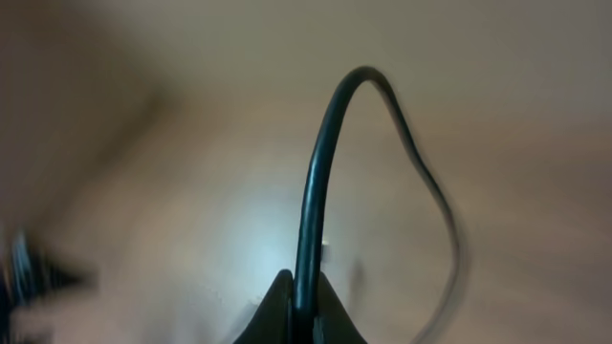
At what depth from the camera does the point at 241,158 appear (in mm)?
551

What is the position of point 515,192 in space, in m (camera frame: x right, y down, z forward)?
(0.251, 0.025, 0.362)

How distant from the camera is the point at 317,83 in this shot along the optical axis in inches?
23.34

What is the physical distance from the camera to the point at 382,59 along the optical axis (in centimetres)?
48.7

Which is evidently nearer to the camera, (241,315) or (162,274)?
(241,315)

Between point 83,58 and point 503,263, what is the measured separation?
834 millimetres

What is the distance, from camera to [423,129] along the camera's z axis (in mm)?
455

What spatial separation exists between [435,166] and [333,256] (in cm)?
18.2

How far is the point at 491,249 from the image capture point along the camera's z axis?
33.8 cm

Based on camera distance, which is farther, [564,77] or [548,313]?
[564,77]

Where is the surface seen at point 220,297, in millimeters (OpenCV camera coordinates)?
(-111, 170, 415)

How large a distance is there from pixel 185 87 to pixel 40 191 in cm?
38.2

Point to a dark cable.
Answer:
[316,172]

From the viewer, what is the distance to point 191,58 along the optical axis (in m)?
0.745

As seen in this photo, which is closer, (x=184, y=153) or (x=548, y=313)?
(x=548, y=313)

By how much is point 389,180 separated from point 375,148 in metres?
0.061

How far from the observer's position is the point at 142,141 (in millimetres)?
687

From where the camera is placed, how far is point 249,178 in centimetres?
51.8
